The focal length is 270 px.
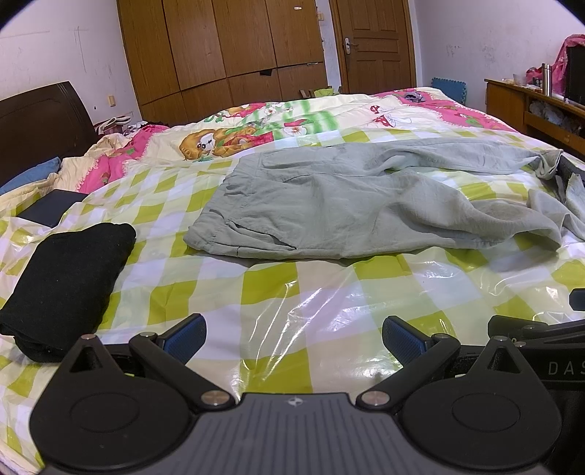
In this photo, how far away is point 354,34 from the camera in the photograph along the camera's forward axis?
6.834 ft

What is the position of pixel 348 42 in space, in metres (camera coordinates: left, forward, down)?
(-0.569, 2.148, -2.174)

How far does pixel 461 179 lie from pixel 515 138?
514mm

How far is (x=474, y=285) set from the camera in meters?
0.212

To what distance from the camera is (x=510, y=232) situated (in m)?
0.216

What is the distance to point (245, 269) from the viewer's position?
29.0 centimetres

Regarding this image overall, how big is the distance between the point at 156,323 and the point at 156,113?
2.417m

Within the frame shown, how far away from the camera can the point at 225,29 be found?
1.598 meters

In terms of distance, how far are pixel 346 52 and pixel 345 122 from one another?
2315mm

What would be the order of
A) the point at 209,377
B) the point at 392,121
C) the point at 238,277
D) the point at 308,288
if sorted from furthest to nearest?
the point at 392,121 → the point at 238,277 → the point at 308,288 → the point at 209,377

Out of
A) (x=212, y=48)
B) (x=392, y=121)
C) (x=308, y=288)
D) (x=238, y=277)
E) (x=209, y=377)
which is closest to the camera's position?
(x=209, y=377)

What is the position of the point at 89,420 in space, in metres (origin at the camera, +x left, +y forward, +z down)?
(0.046, 0.040, 0.038)

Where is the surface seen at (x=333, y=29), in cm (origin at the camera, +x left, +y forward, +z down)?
(-40.8, 205.3, -227.6)

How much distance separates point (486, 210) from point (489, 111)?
1614 millimetres

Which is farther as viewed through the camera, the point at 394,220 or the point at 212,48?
the point at 212,48

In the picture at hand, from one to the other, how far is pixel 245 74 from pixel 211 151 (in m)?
1.651

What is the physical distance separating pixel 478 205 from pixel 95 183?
3.285 ft

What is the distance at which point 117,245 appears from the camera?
0.332 meters

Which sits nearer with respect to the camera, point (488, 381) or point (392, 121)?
point (488, 381)

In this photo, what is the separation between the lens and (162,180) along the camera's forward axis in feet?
1.781

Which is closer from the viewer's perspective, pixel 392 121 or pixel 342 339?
pixel 342 339

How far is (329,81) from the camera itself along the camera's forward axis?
2.337 m

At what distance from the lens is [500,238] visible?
233 millimetres
